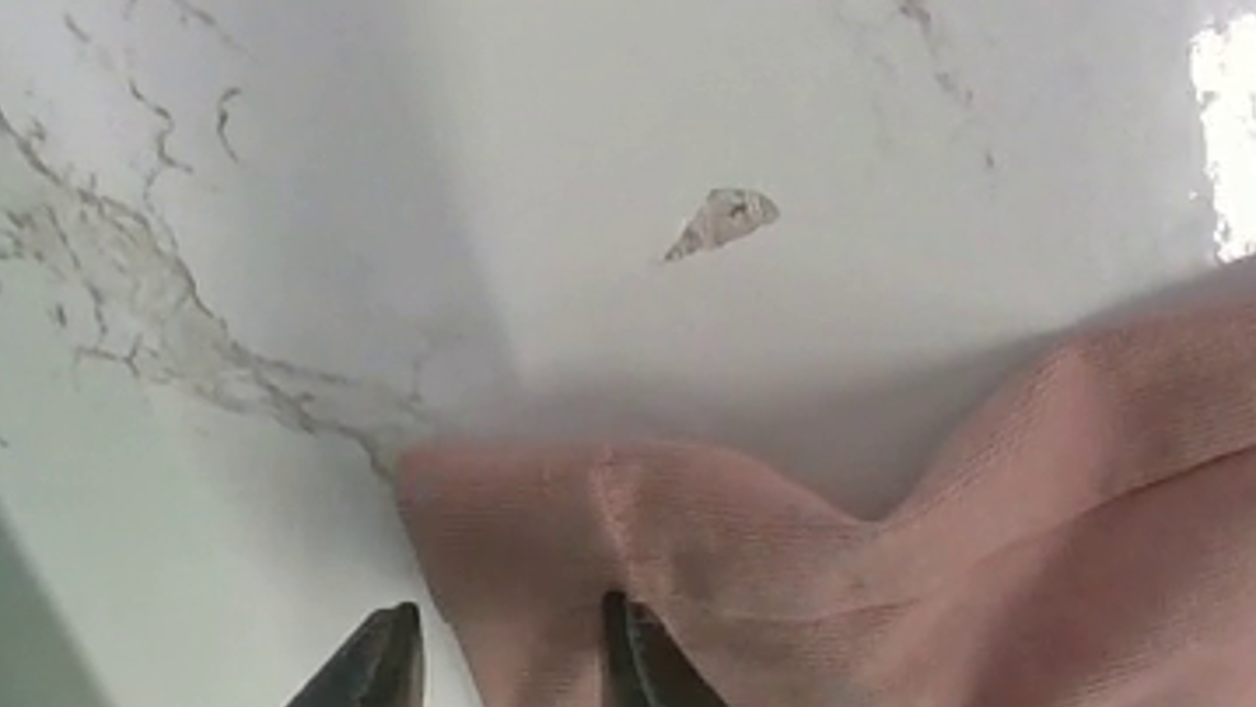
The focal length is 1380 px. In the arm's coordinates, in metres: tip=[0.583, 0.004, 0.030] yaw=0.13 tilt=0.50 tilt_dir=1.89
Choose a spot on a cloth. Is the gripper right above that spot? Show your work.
Cloth: pixel (1243, 614)
Going straight down, the gripper lands at: (512, 598)
Gap right in the picture ≈ 0.078 m
Gap up in the picture ≈ 0.004 m
Picture right, in the arm's axes = (cos(yaw), sin(yaw)) = (cos(0.13), sin(0.13)) = (0.992, 0.130)
Picture up, in the arm's axes = (-sin(yaw), cos(yaw)) = (-0.130, 0.992)
Move = gap right × picture right + gap up × picture up = 0.078 × (0.992, 0.130) + 0.004 × (-0.130, 0.992) = (0.077, 0.014) m
New position = tip + move = (0.583, 0.004) + (0.077, 0.014) = (0.660, 0.018) m
Length of the move = √(0.077² + 0.014²) = 0.078 m
Lined up (within 0.02 m)? 0.078 ≥ 0.02, so no
